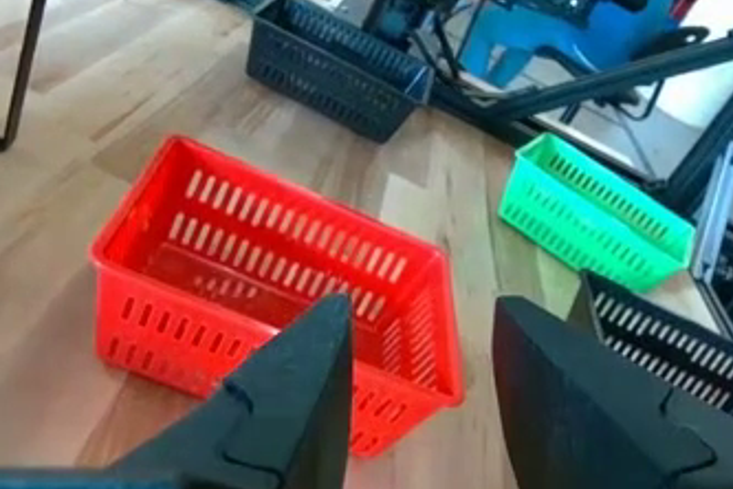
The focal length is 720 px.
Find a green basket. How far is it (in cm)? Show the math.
Pixel: (597, 223)
Endpoints: (513, 167), (673, 274)
Apparent span = √((673 − 513)² + (274 − 167)²) = 192 px
True span ≈ 14.5 cm
Distance from the camera = focal length × true span ÷ apparent span = 720 × 14.5 ÷ 192 = 54.4 cm
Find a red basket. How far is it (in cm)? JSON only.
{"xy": [225, 245], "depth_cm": 37.4}
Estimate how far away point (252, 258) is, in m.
0.377
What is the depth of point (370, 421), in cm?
29.3
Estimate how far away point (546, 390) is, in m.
0.083
